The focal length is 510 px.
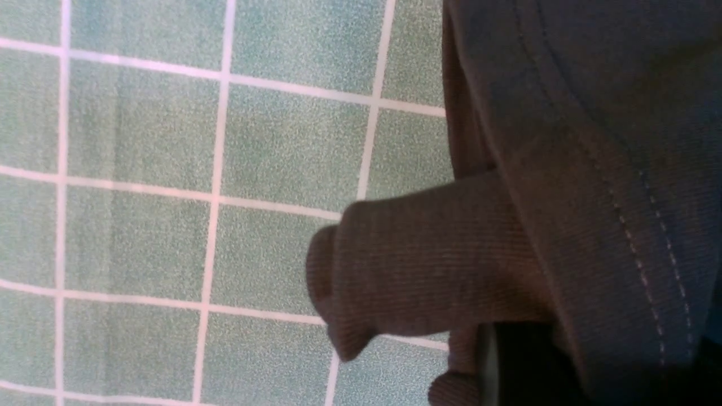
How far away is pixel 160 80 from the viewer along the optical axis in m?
0.159

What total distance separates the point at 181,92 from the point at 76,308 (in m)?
0.083

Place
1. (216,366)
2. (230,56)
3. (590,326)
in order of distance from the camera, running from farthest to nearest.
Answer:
(216,366)
(230,56)
(590,326)

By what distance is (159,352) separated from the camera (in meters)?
0.180

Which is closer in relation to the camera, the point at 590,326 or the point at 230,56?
the point at 590,326

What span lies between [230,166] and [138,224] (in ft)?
0.121

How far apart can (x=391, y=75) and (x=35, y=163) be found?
0.117 metres

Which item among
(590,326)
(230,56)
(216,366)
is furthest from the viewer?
(216,366)

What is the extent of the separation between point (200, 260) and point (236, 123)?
0.048 m

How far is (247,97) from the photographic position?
0.160 meters

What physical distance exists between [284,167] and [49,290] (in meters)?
0.091

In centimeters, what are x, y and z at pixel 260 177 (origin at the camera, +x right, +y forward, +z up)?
(-3.4, 16.6, 1.1)

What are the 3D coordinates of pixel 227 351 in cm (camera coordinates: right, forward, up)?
(-4.8, 18.1, -5.0)

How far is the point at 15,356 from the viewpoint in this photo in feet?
0.587

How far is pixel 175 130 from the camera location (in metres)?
0.162

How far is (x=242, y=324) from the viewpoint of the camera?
178 mm

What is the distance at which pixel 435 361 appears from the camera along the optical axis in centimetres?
18.4

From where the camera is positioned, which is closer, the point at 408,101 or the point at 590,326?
the point at 590,326

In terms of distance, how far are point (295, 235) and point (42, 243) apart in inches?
3.29

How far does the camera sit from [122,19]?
6.06 inches

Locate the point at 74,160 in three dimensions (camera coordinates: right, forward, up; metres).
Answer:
(-0.092, 0.163, 0.016)

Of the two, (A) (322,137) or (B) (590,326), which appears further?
(A) (322,137)

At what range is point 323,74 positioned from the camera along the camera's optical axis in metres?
0.159
